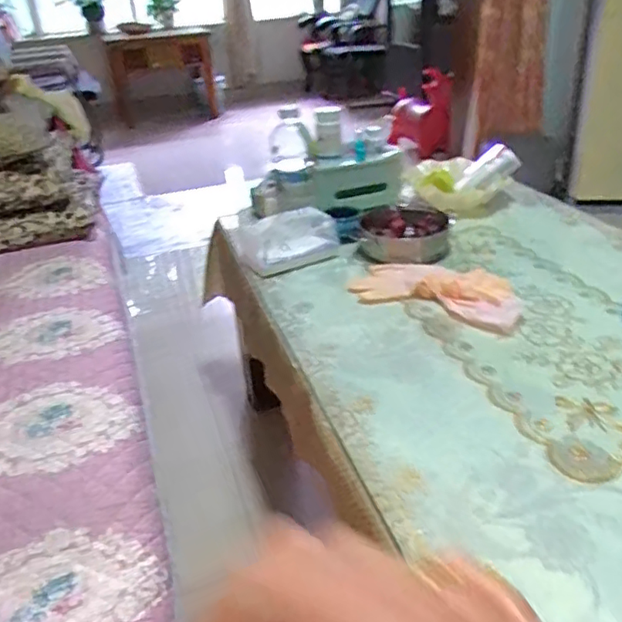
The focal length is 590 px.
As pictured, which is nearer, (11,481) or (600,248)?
(11,481)

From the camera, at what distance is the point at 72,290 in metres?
1.297

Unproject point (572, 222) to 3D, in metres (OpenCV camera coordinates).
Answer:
(0.510, -0.172, 1.156)

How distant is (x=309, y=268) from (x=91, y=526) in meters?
0.557

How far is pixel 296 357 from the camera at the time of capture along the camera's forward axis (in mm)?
809

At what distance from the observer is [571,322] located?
857mm

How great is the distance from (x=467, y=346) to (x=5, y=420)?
0.658m

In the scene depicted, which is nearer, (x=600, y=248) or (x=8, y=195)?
(x=600, y=248)

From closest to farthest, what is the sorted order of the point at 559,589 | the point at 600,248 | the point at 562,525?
1. the point at 559,589
2. the point at 562,525
3. the point at 600,248

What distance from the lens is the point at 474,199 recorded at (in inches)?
49.62

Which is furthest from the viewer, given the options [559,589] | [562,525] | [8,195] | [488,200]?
[8,195]

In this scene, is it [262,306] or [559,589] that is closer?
[559,589]

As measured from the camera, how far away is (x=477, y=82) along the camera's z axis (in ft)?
8.864

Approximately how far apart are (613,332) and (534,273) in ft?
0.741

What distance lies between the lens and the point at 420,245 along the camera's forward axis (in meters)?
1.037

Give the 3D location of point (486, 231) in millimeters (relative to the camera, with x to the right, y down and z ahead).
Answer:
(345, -155, 1167)

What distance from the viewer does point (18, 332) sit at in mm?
1057

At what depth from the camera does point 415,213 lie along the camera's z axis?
1148mm

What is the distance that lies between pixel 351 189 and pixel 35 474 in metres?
0.816

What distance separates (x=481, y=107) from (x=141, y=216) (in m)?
1.665

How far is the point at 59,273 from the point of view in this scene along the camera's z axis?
1306mm

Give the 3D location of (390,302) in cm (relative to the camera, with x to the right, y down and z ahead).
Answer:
(12.7, -1.4, 94.2)

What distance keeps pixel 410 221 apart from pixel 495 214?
0.242m
